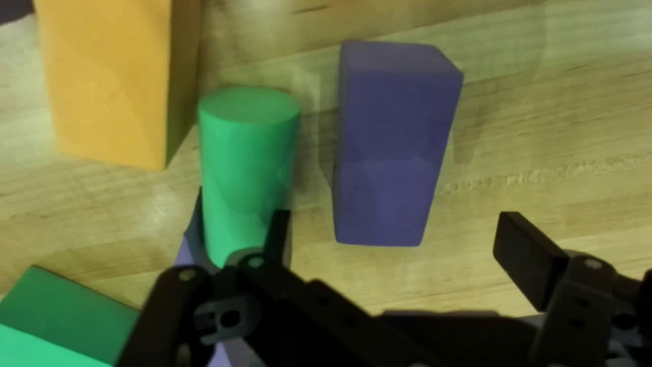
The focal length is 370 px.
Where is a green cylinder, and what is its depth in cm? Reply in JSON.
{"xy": [246, 168], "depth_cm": 13.5}
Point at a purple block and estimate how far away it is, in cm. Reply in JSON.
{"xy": [392, 148], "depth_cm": 12.8}
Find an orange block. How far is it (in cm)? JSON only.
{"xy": [107, 77], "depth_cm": 11.5}
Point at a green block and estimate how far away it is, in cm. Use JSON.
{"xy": [56, 321], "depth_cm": 19.3}
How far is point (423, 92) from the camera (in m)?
0.117
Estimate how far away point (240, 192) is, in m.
0.140
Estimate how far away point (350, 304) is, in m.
0.089
